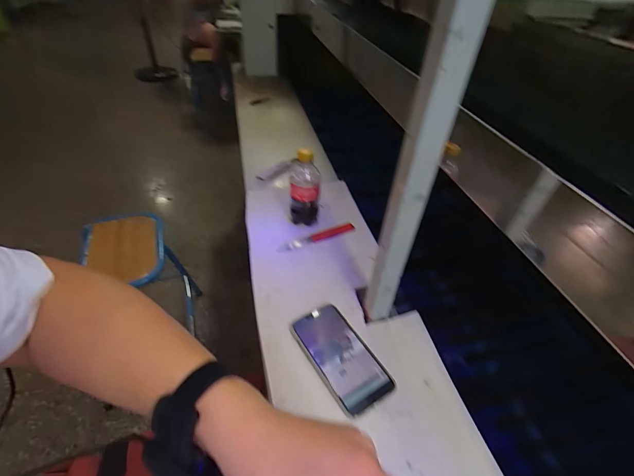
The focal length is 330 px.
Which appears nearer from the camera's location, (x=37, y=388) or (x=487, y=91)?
(x=487, y=91)

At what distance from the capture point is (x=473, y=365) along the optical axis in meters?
0.560

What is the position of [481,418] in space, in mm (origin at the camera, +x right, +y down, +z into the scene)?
(247, 270, 499)

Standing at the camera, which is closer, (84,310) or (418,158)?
(84,310)

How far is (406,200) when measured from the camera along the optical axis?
14.80 inches

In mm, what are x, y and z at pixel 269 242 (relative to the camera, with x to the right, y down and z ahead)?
(-92, 10, 650)

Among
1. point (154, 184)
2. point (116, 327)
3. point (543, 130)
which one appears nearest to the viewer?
point (116, 327)

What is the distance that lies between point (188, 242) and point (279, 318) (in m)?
1.251

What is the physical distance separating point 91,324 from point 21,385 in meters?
1.200

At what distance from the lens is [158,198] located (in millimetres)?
2034

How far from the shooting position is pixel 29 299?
26.4 centimetres

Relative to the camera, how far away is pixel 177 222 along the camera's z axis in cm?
170.2

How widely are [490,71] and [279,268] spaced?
43.1 centimetres

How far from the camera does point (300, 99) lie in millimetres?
1162

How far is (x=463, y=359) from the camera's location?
567 mm

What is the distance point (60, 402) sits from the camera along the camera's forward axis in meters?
1.064

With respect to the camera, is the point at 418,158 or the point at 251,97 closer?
the point at 418,158

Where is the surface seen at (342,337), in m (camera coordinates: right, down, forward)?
(0.038, 0.147, 0.493)

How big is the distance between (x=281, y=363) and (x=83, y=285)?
0.887 ft

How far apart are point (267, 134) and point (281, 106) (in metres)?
0.110

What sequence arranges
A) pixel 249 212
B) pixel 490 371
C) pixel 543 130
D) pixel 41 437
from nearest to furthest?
pixel 543 130, pixel 490 371, pixel 249 212, pixel 41 437

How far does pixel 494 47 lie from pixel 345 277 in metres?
0.397

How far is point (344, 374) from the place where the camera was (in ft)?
1.491
